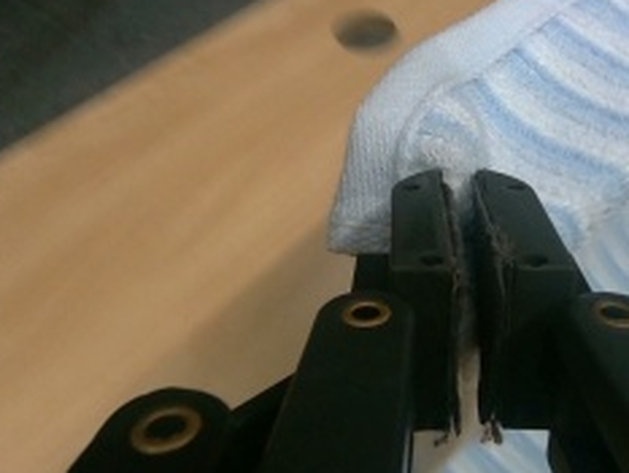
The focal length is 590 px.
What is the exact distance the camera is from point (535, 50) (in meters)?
0.131

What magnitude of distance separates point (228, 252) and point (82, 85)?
47.56 inches

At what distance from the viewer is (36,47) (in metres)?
1.491

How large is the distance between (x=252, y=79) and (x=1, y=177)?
170mm

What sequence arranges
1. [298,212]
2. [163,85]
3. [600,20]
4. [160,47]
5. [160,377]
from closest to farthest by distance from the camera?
[600,20], [160,377], [298,212], [163,85], [160,47]

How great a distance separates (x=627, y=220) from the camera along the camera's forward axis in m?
0.331

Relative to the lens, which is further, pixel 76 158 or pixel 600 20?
pixel 76 158

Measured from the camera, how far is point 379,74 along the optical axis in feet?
1.378

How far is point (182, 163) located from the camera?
0.389 m

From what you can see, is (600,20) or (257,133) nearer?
(600,20)

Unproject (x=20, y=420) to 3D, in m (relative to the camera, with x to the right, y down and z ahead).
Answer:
(-0.138, 0.087, 0.309)

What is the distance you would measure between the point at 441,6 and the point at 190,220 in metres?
0.267

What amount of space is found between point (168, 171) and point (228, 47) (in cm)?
12.3

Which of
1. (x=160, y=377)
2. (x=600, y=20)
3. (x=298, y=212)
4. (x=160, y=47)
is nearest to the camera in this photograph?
(x=600, y=20)

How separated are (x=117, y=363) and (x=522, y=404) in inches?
10.80

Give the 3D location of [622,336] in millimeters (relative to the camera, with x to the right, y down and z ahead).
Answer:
(36, 12, 64)

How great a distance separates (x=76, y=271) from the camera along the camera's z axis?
0.352 m

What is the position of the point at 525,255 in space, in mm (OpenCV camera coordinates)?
(29, 3, 78)

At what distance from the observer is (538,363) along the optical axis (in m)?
0.077

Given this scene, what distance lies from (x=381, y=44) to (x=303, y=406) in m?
0.416

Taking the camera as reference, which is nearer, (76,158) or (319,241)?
(319,241)

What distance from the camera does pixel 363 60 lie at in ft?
1.411

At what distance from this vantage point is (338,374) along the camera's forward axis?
2.53 inches
